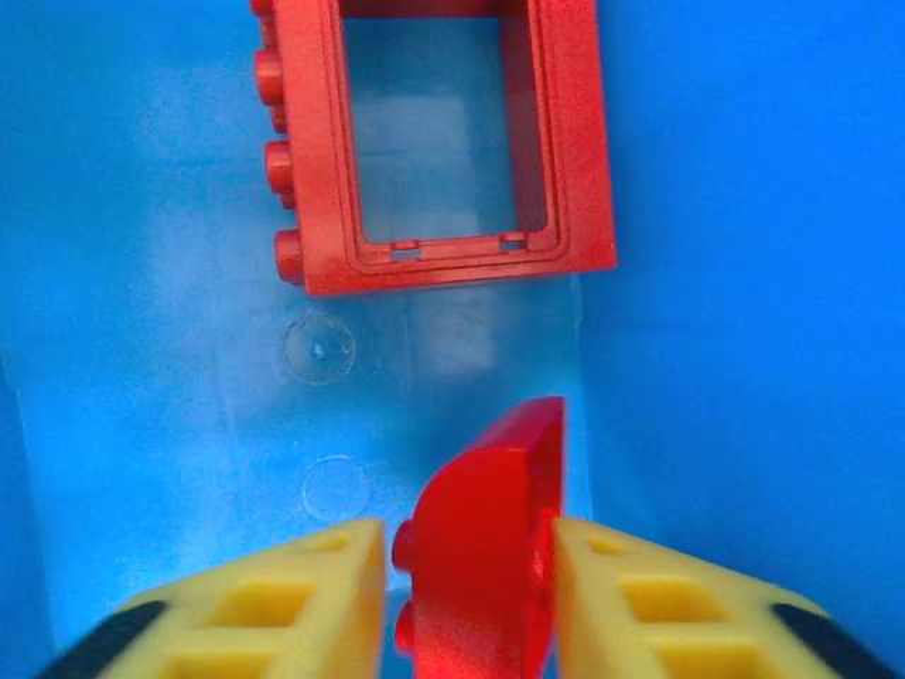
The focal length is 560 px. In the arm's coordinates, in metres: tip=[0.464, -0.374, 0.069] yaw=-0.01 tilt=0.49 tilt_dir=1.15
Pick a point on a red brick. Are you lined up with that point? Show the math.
Red brick: pixel (481, 566)
Spot straight below the gripper: (467, 549)
Gap right in the image ≈ 0.000 m
Gap up in the image ≈ 0.000 m
Image right, in the arm's axes = (cos(yaw), sin(yaw)) = (cos(-0.01), sin(-0.01)) = (1.000, -0.010)
Image up, in the arm's axes = (-sin(yaw), cos(yaw)) = (0.010, 1.000)
Move = gap right × image right + gap up × image up = 0.000 × (1.000, -0.010) + 0.000 × (0.010, 1.000) = (0.000, 0.000) m
Target = tip + move = (0.464, -0.374) + (0.000, 0.000) = (0.464, -0.374) m
Length of the move = √(0.000² + 0.000²) = 0.000 m
Lined up (within 0.02 m)? 0.000 < 0.02, so yes
